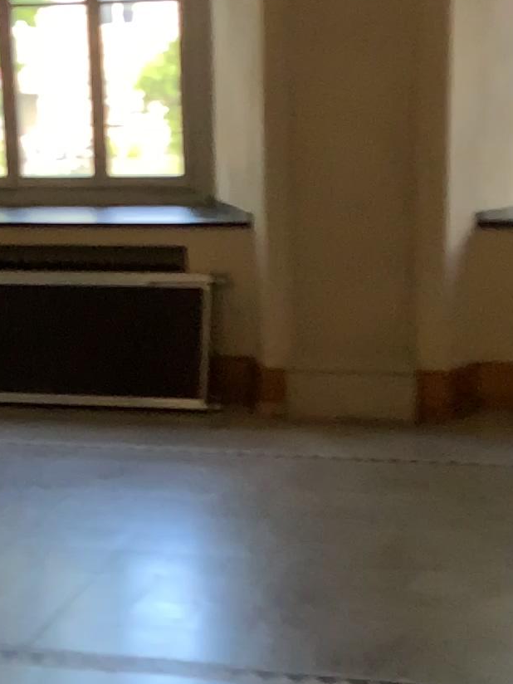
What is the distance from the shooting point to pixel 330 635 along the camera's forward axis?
3.63 m

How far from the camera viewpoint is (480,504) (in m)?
4.79

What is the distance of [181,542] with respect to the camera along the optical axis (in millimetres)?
4422

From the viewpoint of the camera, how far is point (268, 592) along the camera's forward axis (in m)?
3.96

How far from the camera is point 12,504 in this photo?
4.85m
